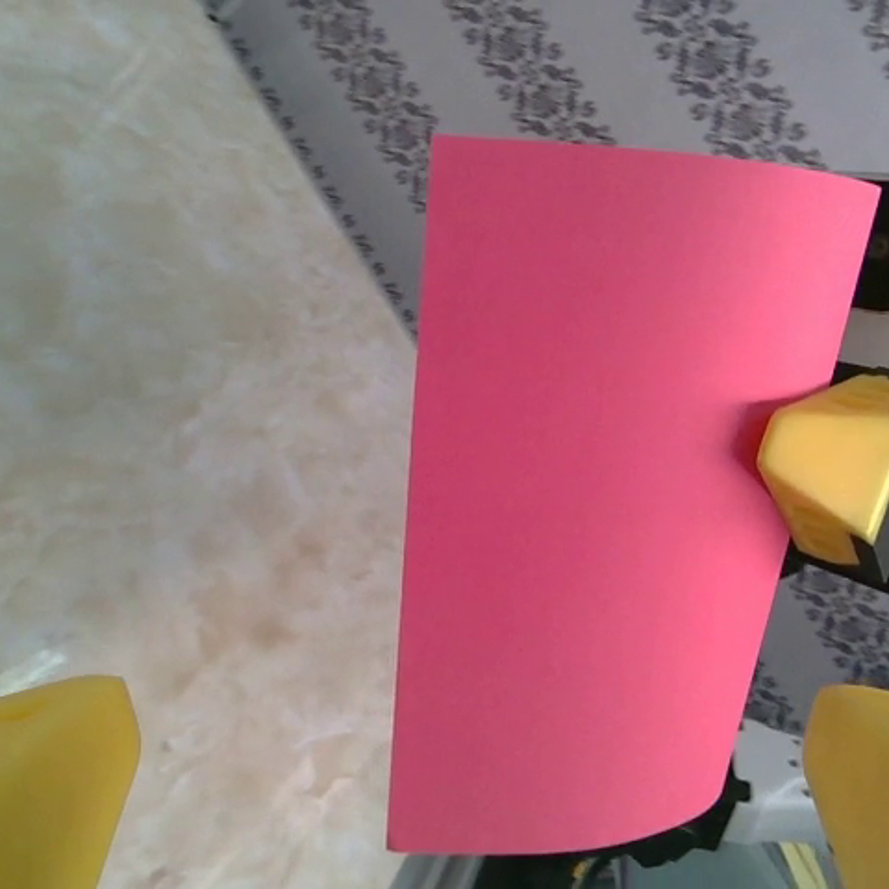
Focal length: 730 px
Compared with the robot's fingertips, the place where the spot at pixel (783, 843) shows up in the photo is lower.
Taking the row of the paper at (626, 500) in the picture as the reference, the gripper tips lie below it.
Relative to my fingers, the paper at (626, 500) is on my right.
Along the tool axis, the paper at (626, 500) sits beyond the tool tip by 3.1 in.
